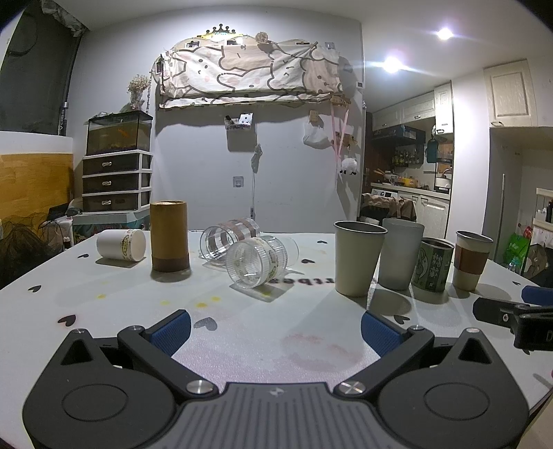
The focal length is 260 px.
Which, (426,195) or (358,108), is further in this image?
(426,195)

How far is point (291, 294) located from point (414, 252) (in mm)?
210

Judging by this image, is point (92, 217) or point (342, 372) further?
point (92, 217)

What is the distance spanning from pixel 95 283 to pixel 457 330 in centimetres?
55.0

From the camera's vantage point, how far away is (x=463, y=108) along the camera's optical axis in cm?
140.8

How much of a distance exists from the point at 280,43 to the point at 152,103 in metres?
0.74

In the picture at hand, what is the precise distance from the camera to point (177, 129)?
1134 millimetres

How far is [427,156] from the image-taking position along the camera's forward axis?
2.53m

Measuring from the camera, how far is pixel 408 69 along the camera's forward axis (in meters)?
1.56

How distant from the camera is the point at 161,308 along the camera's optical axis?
12.11 inches

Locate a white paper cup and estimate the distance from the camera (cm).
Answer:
(121, 244), 42.6 cm

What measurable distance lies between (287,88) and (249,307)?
116.8 cm

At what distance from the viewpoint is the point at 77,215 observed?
928 mm

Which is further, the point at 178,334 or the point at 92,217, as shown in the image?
the point at 92,217

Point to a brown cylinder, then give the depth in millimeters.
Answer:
[169, 240], 414 millimeters

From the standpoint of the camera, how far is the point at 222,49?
1009 mm

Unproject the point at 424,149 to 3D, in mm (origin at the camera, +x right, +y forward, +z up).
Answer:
(1801, 2574, 1253)

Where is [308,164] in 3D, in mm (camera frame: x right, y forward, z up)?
(166, 1259, 452)

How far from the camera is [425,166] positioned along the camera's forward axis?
2601 mm
